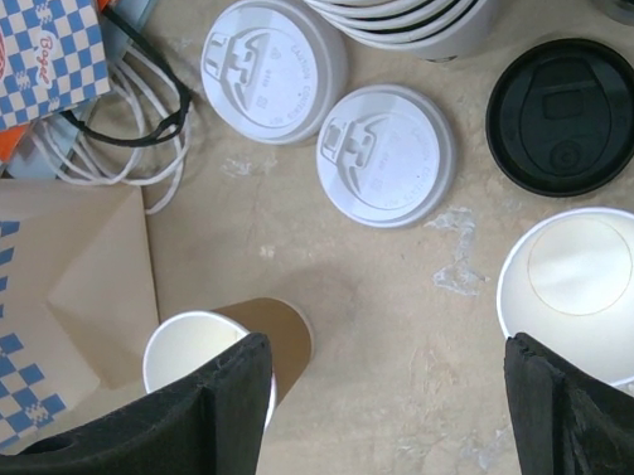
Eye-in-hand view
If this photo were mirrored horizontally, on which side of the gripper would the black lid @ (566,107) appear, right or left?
left
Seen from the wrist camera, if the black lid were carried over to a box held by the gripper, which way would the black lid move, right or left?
left
